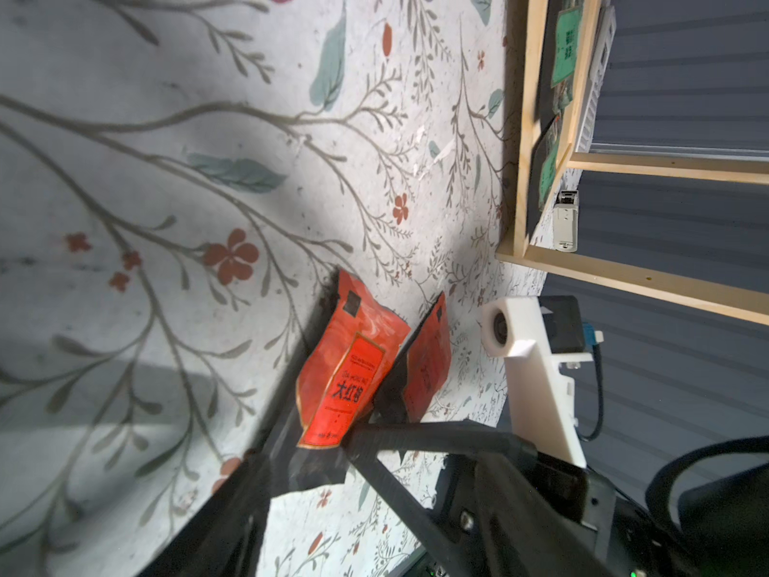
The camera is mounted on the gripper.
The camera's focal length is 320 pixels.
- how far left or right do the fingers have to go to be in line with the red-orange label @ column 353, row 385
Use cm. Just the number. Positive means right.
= -0.8
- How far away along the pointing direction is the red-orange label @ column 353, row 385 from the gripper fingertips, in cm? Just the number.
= 5.1
